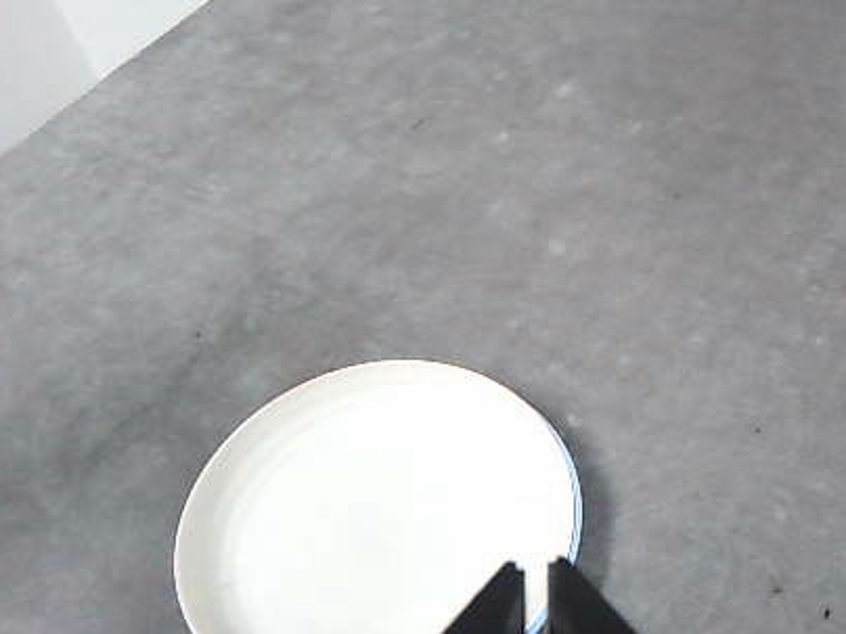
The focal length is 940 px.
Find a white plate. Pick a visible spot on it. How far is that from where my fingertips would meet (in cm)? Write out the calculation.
Where the fingertips would meet: at (539, 591), depth ≈ 12.3 cm
White plate: at (354, 513), depth ≈ 51.1 cm
Ahead = object depth − fingertip depth = 51.1 − 12.3 = 38.8 cm
Right of the fingertips ≈ -9.7 cm
Down from the fingertips ≈ 5.1 cm
Total distance = √(ahead² + right² + down²) = √(38.8² + (-9.7)² + 5.1²) = 40.3 cm
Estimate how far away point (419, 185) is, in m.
0.698
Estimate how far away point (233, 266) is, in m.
0.673
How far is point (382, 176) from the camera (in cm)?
71.4
